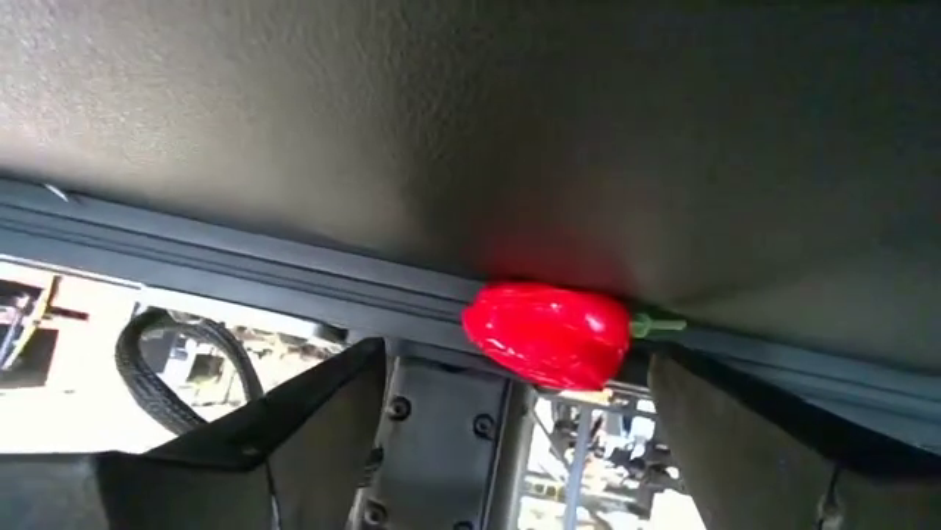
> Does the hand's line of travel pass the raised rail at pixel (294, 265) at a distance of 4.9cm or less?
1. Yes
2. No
2
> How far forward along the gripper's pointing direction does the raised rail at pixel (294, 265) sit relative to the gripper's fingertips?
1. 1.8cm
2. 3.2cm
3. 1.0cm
2
